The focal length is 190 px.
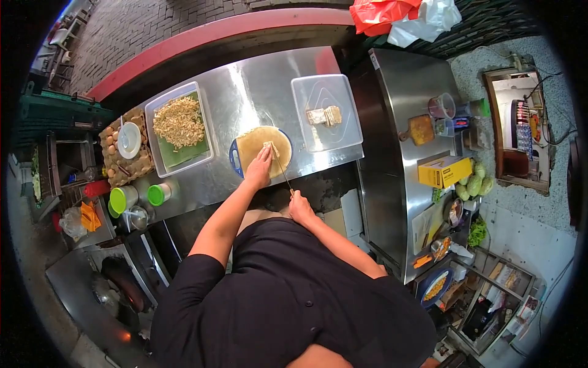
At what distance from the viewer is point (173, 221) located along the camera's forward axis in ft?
4.261

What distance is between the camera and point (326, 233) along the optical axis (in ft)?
1.797

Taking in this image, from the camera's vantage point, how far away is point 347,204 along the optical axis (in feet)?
5.527

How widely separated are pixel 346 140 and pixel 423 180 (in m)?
0.500

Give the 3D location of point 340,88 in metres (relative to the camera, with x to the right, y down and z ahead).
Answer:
(0.208, -0.444, 0.784)

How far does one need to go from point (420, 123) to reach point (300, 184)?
3.451ft

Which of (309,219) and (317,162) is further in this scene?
(317,162)

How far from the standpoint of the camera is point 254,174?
2.125 feet

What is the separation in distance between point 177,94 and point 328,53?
0.758 metres

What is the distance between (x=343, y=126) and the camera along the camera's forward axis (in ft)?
2.669

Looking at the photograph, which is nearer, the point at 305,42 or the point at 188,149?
the point at 188,149

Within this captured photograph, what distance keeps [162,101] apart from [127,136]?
0.229 m

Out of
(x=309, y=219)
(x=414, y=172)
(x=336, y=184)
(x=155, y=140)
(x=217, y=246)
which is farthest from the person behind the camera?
(x=336, y=184)

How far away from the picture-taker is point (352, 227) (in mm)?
1732

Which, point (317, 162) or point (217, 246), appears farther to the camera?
point (317, 162)

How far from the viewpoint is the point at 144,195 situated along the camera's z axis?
29.44 inches

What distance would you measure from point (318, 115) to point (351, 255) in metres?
0.552

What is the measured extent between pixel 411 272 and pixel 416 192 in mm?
592

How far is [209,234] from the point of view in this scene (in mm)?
377

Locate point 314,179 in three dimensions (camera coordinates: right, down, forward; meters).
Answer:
(0.158, -0.032, 1.595)

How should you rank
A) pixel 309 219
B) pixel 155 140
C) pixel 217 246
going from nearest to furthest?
pixel 217 246 < pixel 309 219 < pixel 155 140

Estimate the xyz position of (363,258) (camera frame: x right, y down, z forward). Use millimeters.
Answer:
(188, 209, 474)

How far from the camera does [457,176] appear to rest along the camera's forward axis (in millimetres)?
740
